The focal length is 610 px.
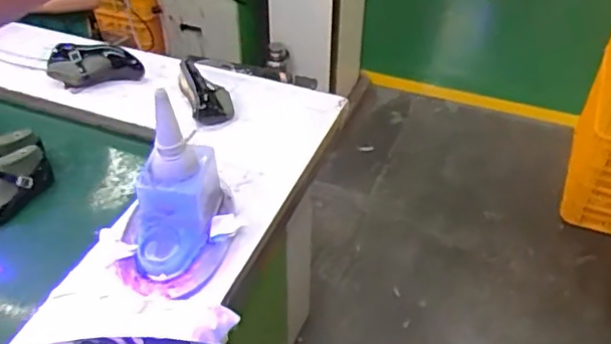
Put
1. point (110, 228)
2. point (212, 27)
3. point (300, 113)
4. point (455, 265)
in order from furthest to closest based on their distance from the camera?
point (212, 27), point (455, 265), point (300, 113), point (110, 228)

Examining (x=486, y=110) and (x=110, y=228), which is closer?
(x=110, y=228)

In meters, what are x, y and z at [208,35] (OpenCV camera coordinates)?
(-0.365, -0.512, 2.276)

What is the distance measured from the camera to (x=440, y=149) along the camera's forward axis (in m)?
2.376

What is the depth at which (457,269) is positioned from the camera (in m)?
1.958

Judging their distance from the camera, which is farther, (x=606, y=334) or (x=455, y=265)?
(x=455, y=265)

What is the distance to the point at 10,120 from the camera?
134.2 centimetres

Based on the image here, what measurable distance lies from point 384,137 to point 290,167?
1378 millimetres

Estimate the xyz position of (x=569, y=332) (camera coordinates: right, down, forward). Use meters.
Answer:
(0.768, 0.468, 1.787)

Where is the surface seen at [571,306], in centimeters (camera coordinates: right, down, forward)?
(80.1, 40.5, 185.3)

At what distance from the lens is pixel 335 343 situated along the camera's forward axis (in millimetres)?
1711

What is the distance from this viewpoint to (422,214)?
2102 mm

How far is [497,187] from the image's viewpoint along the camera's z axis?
2.221 metres

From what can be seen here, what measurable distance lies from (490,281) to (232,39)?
4.089ft

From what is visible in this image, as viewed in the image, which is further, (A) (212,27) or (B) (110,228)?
(A) (212,27)

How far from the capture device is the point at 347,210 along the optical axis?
211.7cm

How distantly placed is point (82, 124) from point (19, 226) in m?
0.304

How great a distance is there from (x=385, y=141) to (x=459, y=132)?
0.985ft

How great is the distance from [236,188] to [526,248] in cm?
128.7

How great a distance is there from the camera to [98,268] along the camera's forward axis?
931 millimetres

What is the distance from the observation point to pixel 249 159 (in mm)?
1147

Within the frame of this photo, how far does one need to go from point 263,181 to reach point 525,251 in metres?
1.228

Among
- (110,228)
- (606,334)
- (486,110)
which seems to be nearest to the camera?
(110,228)
